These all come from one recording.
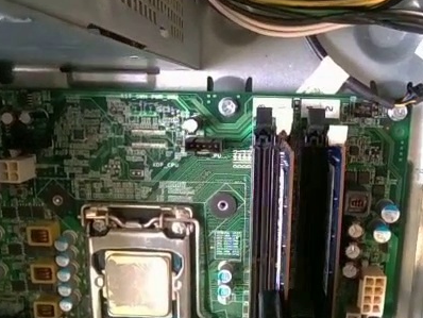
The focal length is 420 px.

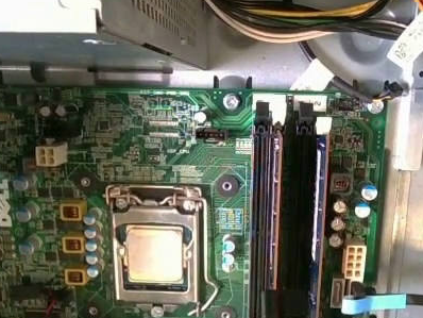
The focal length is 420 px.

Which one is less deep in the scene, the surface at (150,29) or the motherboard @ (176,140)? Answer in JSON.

{"answer": "surface at (150,29)"}

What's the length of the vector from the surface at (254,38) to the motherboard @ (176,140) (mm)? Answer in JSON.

{"answer_mm": 66}

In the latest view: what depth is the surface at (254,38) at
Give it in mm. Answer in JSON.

{"answer_mm": 216}

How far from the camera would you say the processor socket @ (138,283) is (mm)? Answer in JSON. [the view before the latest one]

{"answer_mm": 193}

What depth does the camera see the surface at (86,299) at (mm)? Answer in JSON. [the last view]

{"answer_mm": 240}

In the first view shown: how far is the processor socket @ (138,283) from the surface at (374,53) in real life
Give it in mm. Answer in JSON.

{"answer_mm": 147}

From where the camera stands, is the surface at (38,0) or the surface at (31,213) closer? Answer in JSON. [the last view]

{"answer": "surface at (38,0)"}

